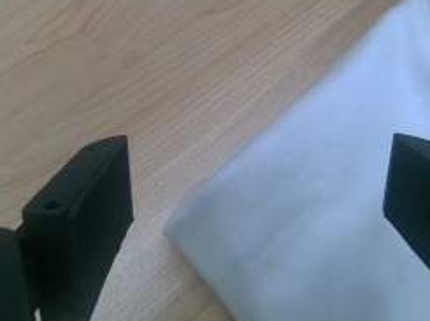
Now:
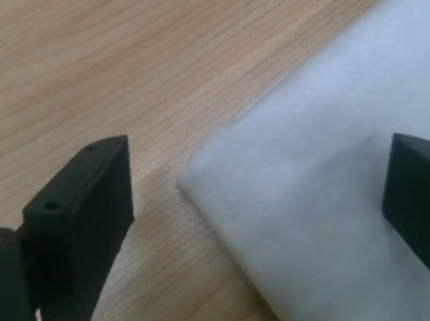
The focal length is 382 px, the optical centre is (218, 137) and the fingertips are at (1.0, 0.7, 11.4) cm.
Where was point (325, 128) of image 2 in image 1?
[271, 184]
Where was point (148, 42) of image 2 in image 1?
[139, 117]
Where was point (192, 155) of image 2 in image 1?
[175, 207]
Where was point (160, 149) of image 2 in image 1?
[151, 204]
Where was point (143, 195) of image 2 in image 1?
[137, 241]
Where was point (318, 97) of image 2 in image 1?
[263, 161]
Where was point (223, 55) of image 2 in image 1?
[199, 125]
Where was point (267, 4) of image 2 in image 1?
[233, 82]
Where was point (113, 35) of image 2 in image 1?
[111, 113]
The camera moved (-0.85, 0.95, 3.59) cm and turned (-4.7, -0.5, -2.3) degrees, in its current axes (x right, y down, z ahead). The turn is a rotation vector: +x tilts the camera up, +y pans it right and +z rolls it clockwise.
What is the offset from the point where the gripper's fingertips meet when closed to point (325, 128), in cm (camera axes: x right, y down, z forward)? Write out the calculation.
Match in image 1: (271, 184)
Lens distortion: small
Corrected for the turn = (271, 184) rotated by (4.7, 0.5, 2.3) degrees = (273, 155)
Shift in x = 273 − 325 = -52 px
Pixels from centre = 273 − 218 = 55 px
Depth = (focal length × move right − pixels from centre × move ahead) / shift = (382 × (-0.85) − 55 × 3.59) / (-52) = (-324.7 − 197.45) / (-52) = -522.15 / (-52) = 10.0 cm
Right of the camera = (x − centre x) × depth / focal length = (325 − 218) × 10.0 / 382 = 2.8 cm
Down from the camera = (y − centre y) × depth / focal length = (128 − 137) × 10.0 / 382 = -0.2 cm
Offset = (right, down, depth) − fingertips = (2.8, -0.2, 10.0) − (1.0, 0.7, 11.4) = (1.8, -0.9, -1.4) cm
If I closed now, would that point be between the fingertips? maybe
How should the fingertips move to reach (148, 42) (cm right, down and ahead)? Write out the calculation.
Match in image 1: (139, 117)
Lens distortion: small
Corrected for the turn = (139, 117) rotated by (4.7, 0.5, 2.3) degrees = (143, 82)
Shift in y = 82 − 42 = 40 px
Pixels from centre = 82 − 137 = -55 px
Depth = (focal length × move down − pixels from centre × move ahead) / shift = (382 × 0.95 − (-55) × 3.59) / 40 = (362.9 − (-197.45)) / 40 = 560.35 / 40 = 14.0 cm
Right of the camera = (x − centre x) × depth / focal length = (148 − 218) × 14.0 / 382 = -2.6 cm
Down from the camera = (y − centre y) × depth / focal length = (42 − 137) × 14.0 / 382 = -3.5 cm
Offset = (right, down, depth) − fingertips = (-2.6, -3.5, 14.0) − (1.0, 0.7, 11.4) = (-3.6, -4.2, 2.6) cm
If I closed now, would that point be between the fingertips? no
